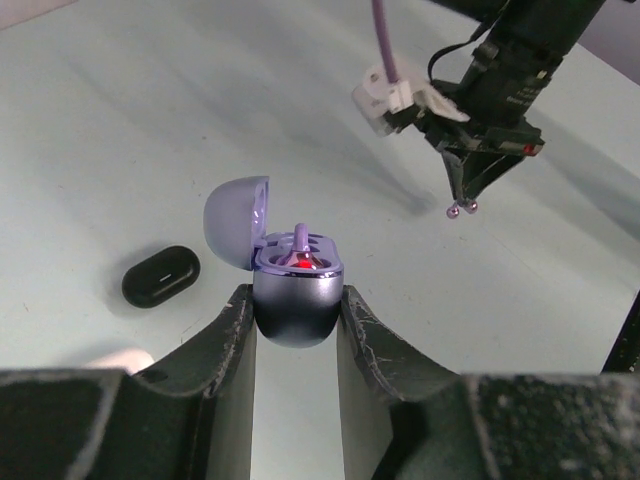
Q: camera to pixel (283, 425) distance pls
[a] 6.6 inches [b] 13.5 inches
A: [b] 13.5 inches
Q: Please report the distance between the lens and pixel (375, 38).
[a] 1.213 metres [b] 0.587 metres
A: [b] 0.587 metres
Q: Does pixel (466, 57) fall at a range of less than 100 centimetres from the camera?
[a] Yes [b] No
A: [a] Yes
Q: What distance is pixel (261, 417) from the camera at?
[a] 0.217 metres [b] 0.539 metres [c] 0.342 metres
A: [c] 0.342 metres
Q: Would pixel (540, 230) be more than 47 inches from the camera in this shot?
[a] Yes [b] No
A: [b] No
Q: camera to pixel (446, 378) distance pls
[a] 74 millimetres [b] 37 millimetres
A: [a] 74 millimetres
